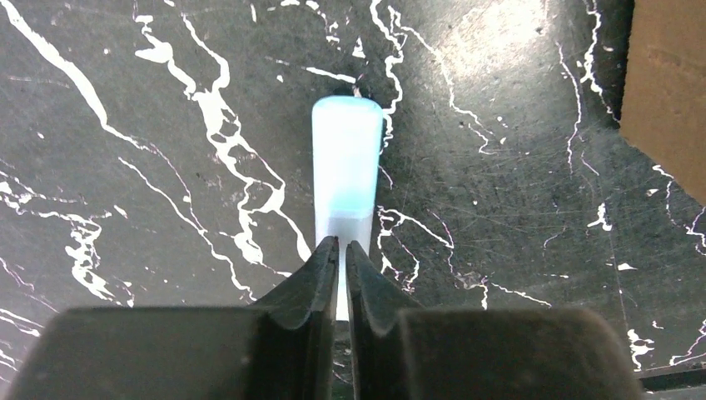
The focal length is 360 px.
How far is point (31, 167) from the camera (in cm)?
16.2
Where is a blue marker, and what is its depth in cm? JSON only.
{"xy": [346, 116], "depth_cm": 11.5}
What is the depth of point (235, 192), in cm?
16.0
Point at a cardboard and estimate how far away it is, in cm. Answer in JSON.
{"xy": [663, 122], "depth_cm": 10.1}
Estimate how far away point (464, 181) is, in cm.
14.6
